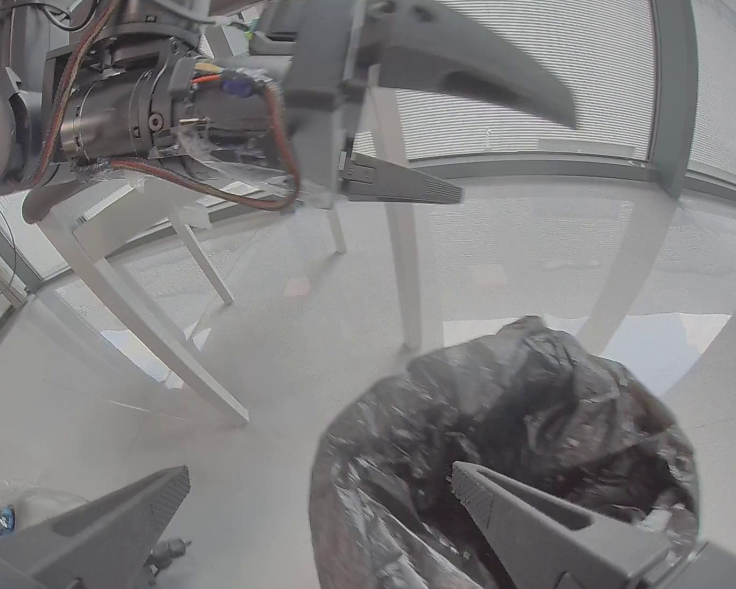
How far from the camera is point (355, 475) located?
0.458 ft

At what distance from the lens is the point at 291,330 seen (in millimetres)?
568

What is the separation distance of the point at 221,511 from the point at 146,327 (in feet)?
1.000

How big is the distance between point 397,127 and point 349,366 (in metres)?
0.370

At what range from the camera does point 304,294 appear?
0.649m

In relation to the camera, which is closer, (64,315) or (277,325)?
(277,325)

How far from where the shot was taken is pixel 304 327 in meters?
0.567

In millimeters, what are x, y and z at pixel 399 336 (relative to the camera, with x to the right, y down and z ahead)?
(58, 75, 513)

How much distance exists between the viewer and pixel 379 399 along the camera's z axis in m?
0.165

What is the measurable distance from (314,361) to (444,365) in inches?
14.50

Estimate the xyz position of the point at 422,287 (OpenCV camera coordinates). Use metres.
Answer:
(0.116, -0.015, 0.597)

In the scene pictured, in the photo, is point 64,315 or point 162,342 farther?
point 64,315

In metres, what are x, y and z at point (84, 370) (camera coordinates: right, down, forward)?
(-0.902, 0.221, 0.584)

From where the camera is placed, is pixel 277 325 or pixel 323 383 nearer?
pixel 323 383

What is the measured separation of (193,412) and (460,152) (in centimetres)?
113.3

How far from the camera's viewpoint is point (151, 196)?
19.6cm

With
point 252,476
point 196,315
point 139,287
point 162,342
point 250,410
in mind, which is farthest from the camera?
point 139,287

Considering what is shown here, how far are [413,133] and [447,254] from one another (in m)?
0.549

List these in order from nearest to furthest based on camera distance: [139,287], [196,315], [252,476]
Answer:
[252,476]
[196,315]
[139,287]

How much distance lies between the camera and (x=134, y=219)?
0.647 ft

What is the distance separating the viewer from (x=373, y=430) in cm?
15.3

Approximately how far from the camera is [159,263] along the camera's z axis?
0.996 meters

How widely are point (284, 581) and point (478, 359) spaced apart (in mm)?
370
